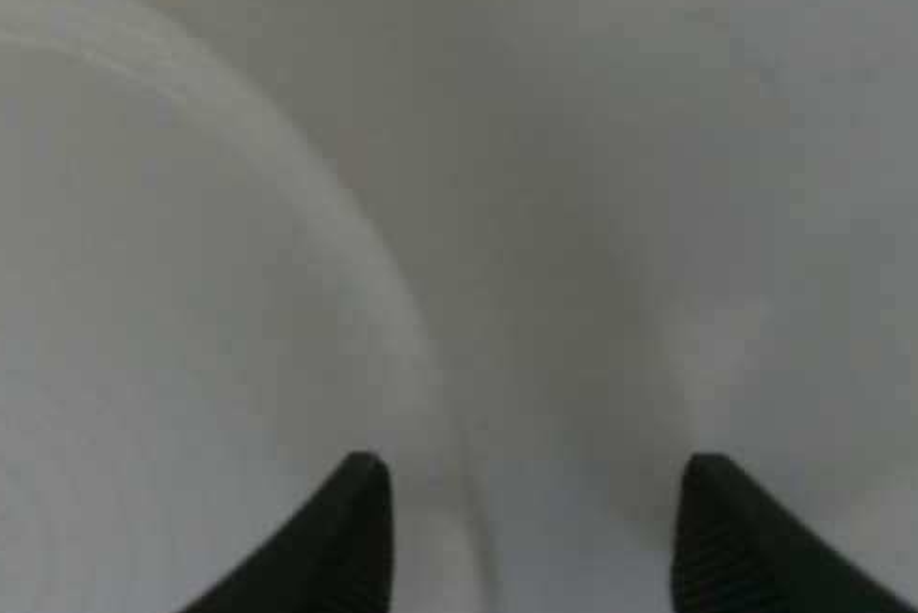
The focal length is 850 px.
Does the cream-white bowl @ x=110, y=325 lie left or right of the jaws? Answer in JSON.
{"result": "left"}
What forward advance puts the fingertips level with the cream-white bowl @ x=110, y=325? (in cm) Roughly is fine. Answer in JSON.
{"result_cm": 3}
